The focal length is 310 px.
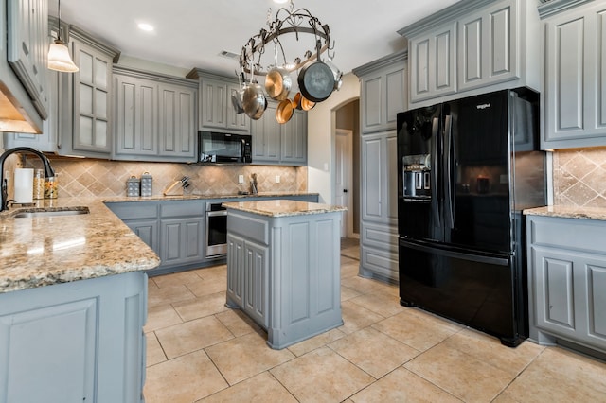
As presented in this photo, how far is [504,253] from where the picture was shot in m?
2.10

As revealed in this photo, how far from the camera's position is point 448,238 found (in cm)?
238

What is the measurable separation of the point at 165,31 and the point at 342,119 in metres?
3.54

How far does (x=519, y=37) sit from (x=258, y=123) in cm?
339

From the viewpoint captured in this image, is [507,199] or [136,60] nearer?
[507,199]

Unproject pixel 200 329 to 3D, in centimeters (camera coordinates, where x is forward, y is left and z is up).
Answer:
(232, 76, -95)

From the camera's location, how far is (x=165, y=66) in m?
4.18

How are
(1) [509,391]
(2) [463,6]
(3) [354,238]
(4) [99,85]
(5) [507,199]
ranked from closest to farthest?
(1) [509,391] < (5) [507,199] < (2) [463,6] < (4) [99,85] < (3) [354,238]

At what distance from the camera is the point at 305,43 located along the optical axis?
3.55 metres

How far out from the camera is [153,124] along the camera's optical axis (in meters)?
3.89

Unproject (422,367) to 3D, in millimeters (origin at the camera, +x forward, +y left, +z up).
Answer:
(1833, -699, -970)

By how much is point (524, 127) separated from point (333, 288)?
1.76 metres

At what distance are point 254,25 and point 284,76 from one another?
129 cm

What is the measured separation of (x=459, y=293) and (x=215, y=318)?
6.23ft

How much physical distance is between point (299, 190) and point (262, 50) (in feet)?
11.9

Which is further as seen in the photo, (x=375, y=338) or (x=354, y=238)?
(x=354, y=238)

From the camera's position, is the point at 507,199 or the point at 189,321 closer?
the point at 507,199

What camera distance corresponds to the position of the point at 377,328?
233 cm

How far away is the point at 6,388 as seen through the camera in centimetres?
67

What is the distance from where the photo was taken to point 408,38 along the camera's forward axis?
9.62 feet

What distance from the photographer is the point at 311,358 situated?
1945 mm

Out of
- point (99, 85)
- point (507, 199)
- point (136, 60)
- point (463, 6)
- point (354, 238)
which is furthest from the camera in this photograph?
point (354, 238)

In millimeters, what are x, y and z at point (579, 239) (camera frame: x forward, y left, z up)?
(1911, -1680, -233)
